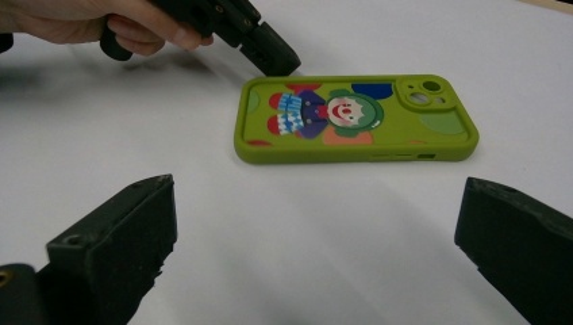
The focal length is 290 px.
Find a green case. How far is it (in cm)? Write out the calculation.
Position in the image: (366, 118)
Opposite edges: (236, 120), (467, 117)
Size in the image = √((467 − 236)² + (120 − 117)²) = 231 px
Real size ≈ 15.1 cm
Depth = focal length × real size / size in the image = 290 × 15.1 / 231 = 19.0 cm
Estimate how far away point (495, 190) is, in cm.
7.7
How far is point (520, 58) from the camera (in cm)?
25.1
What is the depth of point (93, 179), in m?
0.188
